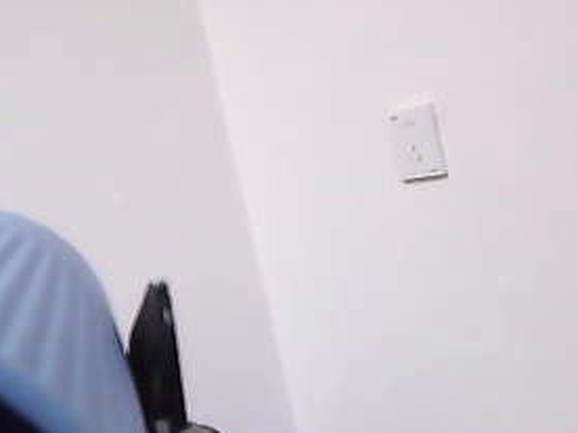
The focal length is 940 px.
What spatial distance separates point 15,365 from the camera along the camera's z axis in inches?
3.57

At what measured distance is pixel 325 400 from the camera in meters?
1.399

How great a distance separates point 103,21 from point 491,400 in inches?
28.80

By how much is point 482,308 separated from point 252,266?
1.405 feet

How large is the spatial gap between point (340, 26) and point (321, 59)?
0.055 meters

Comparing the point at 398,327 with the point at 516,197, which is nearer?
the point at 516,197

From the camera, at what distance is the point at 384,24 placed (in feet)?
3.659

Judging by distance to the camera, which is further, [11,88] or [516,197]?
[11,88]

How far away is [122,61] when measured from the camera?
135.8 centimetres

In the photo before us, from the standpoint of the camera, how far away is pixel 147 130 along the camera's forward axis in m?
1.379

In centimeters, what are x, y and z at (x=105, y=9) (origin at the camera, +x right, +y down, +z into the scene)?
(-26.0, -29.6, 134.2)

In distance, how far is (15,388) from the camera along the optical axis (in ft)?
0.292

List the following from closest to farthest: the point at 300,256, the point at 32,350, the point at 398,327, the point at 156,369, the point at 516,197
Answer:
1. the point at 32,350
2. the point at 156,369
3. the point at 516,197
4. the point at 398,327
5. the point at 300,256

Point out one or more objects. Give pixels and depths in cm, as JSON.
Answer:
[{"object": "wall socket", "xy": [419, 141], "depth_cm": 111.7}]

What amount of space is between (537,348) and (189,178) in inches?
22.38

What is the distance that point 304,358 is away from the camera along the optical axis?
141.4cm

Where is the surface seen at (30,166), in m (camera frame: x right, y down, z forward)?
(-0.368, -0.073, 1.319)

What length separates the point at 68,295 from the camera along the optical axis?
0.146 meters
